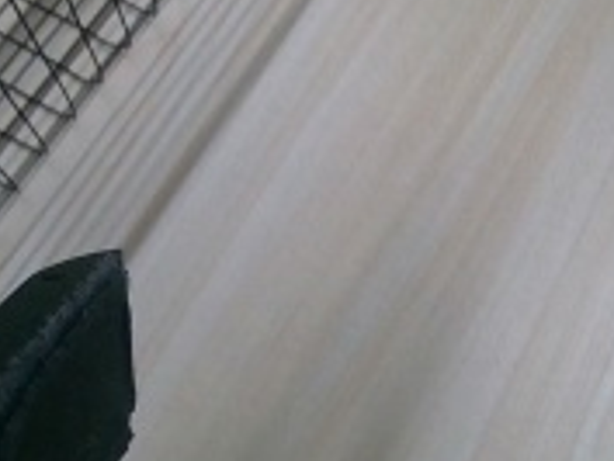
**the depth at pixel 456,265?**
Looks like 0.204 m.

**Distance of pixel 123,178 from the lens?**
Pixel 123,178 sits about 0.210 m away.

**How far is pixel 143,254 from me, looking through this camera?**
It's 0.203 m away.

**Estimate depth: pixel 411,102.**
0.220 m.

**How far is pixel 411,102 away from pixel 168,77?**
0.071 m

